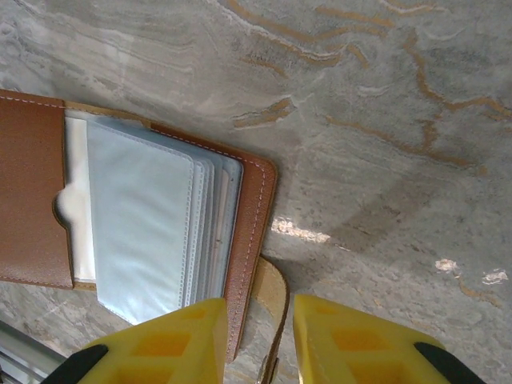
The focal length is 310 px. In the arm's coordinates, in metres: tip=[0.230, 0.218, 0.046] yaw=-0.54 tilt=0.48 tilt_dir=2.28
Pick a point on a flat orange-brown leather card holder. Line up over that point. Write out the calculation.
Flat orange-brown leather card holder: pixel (32, 160)
Going straight down, the gripper lands at: (297, 259)
Error right in the picture: about -0.120 m
Error up in the picture: about 0.037 m
Picture right, in the arm's axes = (cos(yaw), sin(yaw)) = (cos(-0.54), sin(-0.54)) = (0.858, -0.514)
Picture up, in the arm's axes = (-sin(yaw), cos(yaw)) = (0.514, 0.858)
Move = error right * picture right + error up * picture up = -0.120 * (0.858, -0.514) + 0.037 * (0.514, 0.858) = (-0.084, 0.093) m
Target = tip + move = (0.230, 0.218) + (-0.084, 0.093) = (0.146, 0.311) m
Distance to move = sqrt((-0.084)^2 + 0.093^2) = 0.125 m
Lined up before the move (within 0.02 m)? 0.125 >= 0.02, so no
